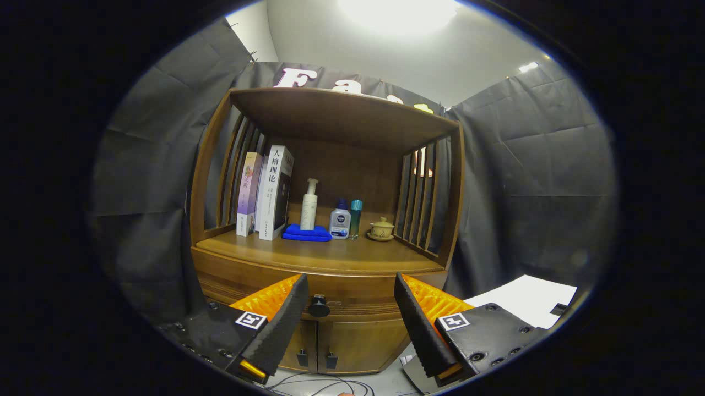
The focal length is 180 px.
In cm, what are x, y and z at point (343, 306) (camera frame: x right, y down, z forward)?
(-2.5, 22.1, 29.4)

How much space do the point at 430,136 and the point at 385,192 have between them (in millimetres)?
307

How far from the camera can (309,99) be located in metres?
0.327

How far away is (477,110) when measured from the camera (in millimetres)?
976

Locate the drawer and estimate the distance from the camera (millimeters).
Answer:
(352,293), 296 millimeters

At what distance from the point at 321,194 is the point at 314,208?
0.120 metres

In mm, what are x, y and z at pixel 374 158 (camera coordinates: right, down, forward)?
(69, -212, 682)

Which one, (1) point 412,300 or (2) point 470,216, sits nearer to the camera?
(1) point 412,300

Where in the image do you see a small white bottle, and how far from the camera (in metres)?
(340,221), 0.539 metres

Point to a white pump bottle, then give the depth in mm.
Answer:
[309, 204], 528 mm

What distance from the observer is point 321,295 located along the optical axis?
11.06 inches

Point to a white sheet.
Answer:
[529, 300]

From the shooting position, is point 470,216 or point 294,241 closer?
point 294,241

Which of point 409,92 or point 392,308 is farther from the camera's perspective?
point 409,92

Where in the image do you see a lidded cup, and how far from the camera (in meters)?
[381, 228], 0.574 meters

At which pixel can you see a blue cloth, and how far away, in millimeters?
[306,233], 470 millimeters

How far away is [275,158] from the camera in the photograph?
408 mm

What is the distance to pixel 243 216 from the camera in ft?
1.266

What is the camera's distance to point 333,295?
0.290m

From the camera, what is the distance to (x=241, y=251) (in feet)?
0.969

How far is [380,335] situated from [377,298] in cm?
13.9

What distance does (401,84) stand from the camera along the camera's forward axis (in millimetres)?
1134

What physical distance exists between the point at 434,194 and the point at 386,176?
0.287 m
